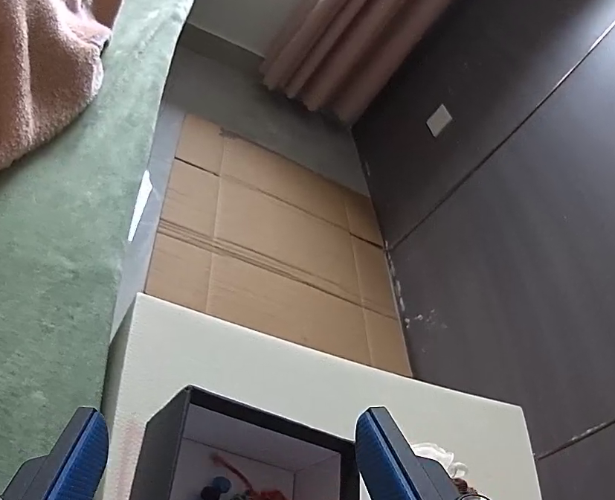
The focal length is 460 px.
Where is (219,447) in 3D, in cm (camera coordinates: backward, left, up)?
(-23.7, 4.7, -11.1)

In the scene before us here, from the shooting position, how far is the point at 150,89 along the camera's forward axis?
0.449 meters

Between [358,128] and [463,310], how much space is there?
38.96 inches

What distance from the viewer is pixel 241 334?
1.003 ft

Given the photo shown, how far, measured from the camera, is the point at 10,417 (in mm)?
179

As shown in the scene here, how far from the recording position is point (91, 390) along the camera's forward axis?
0.220 meters

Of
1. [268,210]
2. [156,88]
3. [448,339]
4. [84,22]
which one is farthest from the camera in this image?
[268,210]

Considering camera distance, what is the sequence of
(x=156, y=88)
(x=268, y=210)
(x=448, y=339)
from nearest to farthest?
(x=156, y=88)
(x=448, y=339)
(x=268, y=210)

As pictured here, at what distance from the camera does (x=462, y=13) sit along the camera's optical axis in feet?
4.636

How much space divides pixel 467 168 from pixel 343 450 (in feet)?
3.633

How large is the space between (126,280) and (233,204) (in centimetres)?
39.4

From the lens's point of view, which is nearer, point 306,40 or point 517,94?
point 517,94

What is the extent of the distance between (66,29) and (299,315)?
79.1 centimetres

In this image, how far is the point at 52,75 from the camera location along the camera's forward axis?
0.298 m

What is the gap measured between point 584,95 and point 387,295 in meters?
0.754

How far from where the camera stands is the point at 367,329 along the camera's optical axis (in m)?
1.112

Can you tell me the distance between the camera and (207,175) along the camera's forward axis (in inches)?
44.62

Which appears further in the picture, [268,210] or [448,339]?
[268,210]

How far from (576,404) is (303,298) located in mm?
640

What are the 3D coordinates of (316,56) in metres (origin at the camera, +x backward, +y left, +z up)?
(-1.464, -0.049, 0.658)

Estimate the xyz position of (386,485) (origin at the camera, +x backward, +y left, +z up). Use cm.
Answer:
(-9.2, -1.9, -5.2)

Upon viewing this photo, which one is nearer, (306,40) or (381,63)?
(306,40)

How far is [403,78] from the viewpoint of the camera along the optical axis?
1617 millimetres
